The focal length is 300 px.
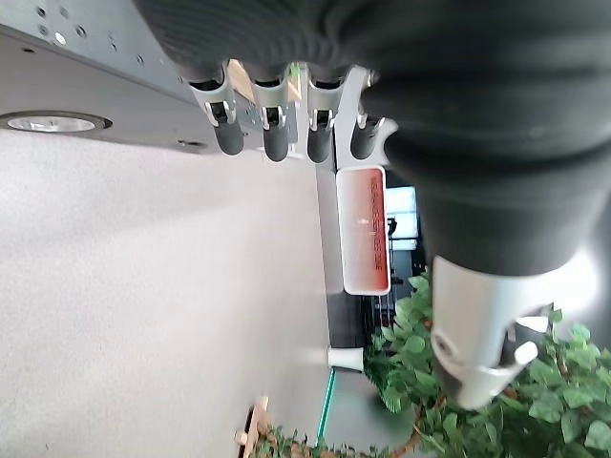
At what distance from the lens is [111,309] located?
0.621 m

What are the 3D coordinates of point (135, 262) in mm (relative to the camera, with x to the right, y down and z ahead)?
(-404, 38, 682)

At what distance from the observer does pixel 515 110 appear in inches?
3.28

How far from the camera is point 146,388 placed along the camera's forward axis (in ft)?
2.278

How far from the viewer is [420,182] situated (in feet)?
0.269

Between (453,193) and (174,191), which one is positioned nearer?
(453,193)

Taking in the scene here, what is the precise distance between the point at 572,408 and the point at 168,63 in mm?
971

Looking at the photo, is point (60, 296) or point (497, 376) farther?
point (60, 296)

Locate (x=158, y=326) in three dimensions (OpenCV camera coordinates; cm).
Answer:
(-37.6, 19.7, 73.4)

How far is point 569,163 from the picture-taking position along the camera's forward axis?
0.087m

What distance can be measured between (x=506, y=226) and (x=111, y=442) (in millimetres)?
801

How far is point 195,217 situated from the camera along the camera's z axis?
851 millimetres

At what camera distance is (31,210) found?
49.3 centimetres

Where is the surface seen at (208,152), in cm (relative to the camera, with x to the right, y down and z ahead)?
(-32.2, -29.2, 92.5)

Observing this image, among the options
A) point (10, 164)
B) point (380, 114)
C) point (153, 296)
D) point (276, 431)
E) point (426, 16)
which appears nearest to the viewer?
point (426, 16)

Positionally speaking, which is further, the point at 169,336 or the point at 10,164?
the point at 169,336

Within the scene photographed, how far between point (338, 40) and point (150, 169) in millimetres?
784

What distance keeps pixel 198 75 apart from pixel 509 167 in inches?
5.66

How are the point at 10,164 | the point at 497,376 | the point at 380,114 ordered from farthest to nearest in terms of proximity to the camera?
the point at 10,164, the point at 497,376, the point at 380,114

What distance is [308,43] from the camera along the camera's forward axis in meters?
0.104

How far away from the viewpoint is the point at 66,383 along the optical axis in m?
0.530

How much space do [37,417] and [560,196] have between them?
2.356 ft

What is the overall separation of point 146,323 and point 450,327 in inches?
29.07
